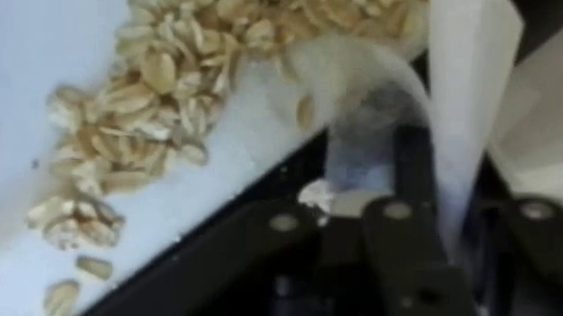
Give me the direct distance from the spot at pixel (15, 292) to the paper sheet @ (473, 29).
10.5 cm
What depth does the camera see the spot at pixel (402, 284) at?
10.1 cm
how far away is the spot at pixel (389, 177) from the camera in this shot
15.8 cm
Estimate how far from the lens the spot at pixel (448, 12) is.
15.7 cm
From the camera, how far is the paper sheet @ (473, 29)?
15.3 cm
